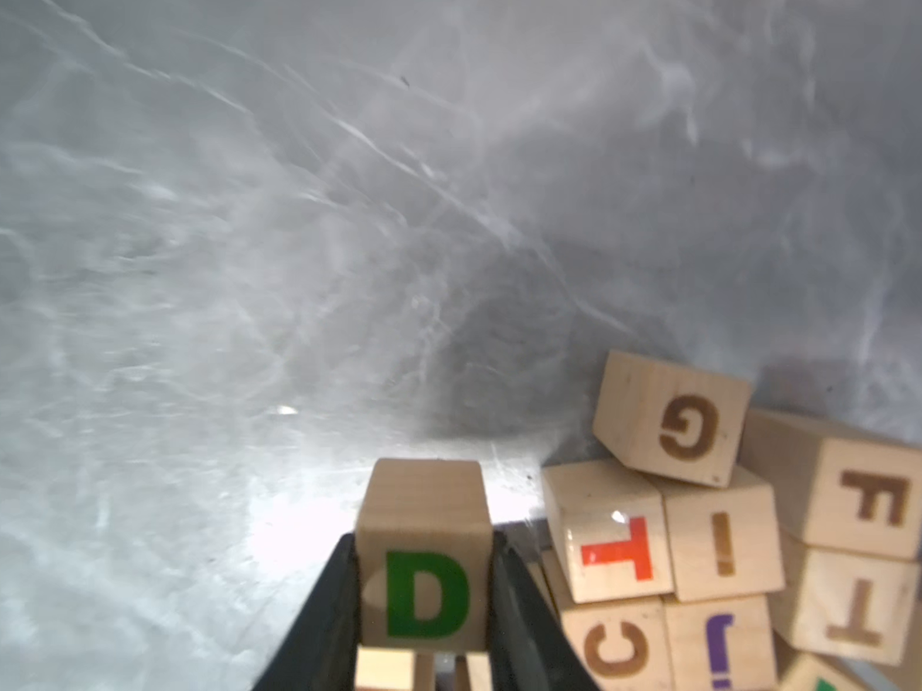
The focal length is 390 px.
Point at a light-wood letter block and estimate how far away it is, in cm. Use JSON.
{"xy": [424, 528], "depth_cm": 8.1}
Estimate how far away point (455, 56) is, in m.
0.141
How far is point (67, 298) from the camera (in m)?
0.160
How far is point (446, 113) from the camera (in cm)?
14.3
